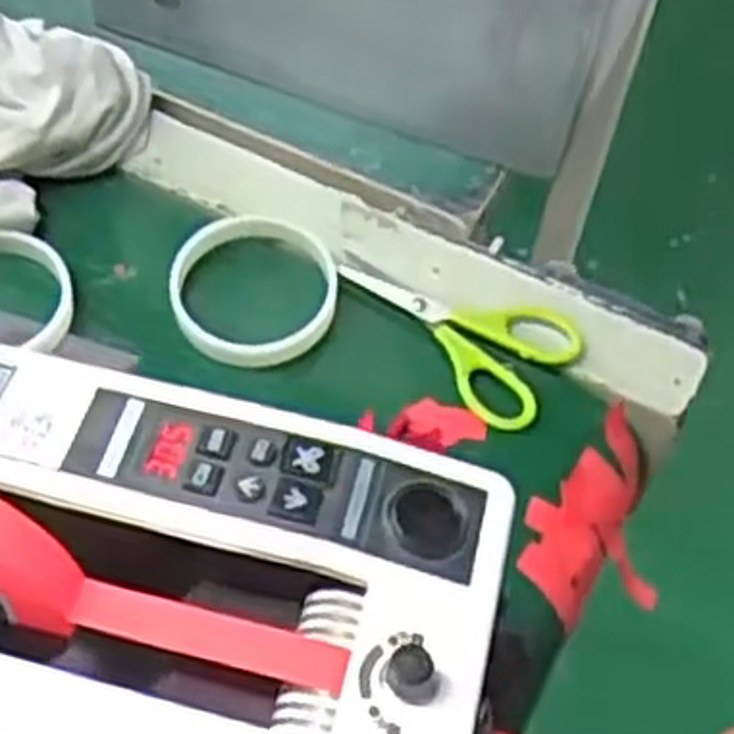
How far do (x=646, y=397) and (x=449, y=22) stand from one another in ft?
0.75

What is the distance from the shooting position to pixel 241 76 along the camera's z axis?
72.7 cm

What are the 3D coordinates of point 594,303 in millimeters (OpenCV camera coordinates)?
(113, -32, 634)

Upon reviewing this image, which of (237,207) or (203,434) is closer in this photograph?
(203,434)

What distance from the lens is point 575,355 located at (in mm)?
617

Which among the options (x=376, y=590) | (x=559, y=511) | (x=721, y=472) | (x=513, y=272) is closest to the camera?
(x=376, y=590)

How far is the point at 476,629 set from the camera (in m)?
0.39

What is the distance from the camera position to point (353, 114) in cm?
72.2

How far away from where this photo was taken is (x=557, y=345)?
0.62 metres

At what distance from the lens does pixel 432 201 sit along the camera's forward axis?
680mm

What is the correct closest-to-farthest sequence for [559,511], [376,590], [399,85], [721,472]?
[376,590] < [559,511] < [399,85] < [721,472]

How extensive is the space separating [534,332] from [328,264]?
109mm

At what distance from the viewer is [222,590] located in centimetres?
42.7

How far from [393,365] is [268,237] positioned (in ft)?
0.30

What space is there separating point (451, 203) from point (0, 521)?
37.2 centimetres

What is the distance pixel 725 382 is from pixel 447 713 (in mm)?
1152

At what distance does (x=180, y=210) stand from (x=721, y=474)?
0.98m

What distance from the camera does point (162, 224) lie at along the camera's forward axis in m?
0.66

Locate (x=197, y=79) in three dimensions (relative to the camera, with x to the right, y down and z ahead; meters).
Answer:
(-0.101, -0.172, 0.729)

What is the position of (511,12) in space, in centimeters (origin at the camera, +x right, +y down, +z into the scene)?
(7.5, -18.5, 64.8)

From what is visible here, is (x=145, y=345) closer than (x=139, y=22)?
Yes

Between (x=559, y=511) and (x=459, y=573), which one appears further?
(x=559, y=511)

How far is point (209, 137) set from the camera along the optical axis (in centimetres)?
69.2
